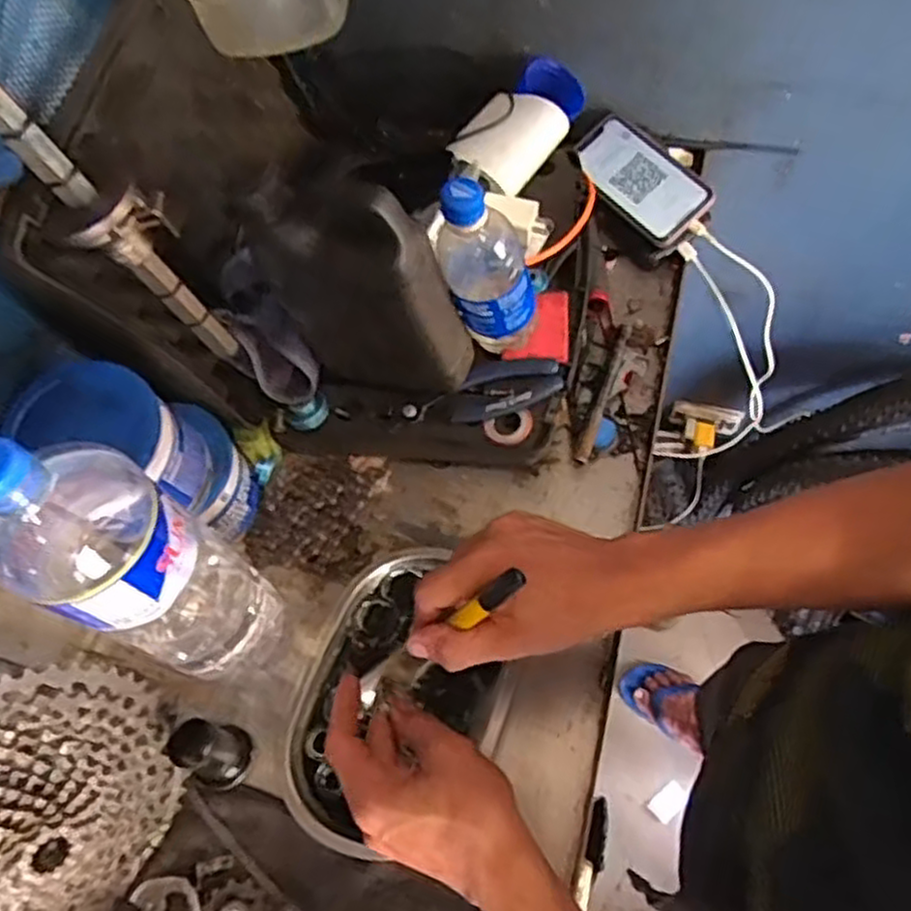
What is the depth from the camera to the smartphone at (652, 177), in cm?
77.4
